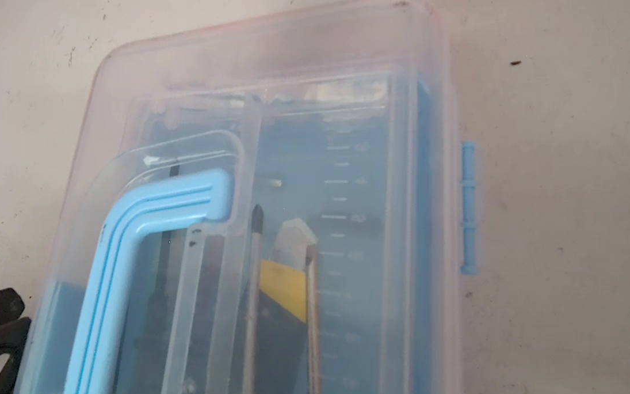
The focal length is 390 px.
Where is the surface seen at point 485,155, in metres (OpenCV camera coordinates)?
(0.087, -0.021, 0.248)

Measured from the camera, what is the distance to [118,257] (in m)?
0.128

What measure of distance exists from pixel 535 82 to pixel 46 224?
1.159 feet

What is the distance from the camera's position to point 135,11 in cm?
34.5

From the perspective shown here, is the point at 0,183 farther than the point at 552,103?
Yes

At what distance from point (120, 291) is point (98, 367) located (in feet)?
0.082

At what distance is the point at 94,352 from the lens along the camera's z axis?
11.8cm

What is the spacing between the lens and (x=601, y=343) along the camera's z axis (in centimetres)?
21.3

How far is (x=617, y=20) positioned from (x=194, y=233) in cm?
25.6

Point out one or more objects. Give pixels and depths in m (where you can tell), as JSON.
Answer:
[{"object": "blue handle", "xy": [128, 217], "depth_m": 0.131}, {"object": "yellow-and-black utility knife", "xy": [282, 292]}]

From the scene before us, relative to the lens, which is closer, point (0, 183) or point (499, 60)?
point (499, 60)

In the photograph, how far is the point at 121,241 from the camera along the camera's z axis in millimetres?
129

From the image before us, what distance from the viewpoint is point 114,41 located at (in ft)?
1.112

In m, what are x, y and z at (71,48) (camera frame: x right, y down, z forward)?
(-0.248, -0.145, 0.348)

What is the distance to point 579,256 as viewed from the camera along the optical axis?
225mm

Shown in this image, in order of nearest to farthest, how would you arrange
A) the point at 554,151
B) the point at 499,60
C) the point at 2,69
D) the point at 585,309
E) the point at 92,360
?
the point at 92,360
the point at 585,309
the point at 554,151
the point at 499,60
the point at 2,69

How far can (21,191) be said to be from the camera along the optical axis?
30.2cm

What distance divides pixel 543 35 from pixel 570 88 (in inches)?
1.36
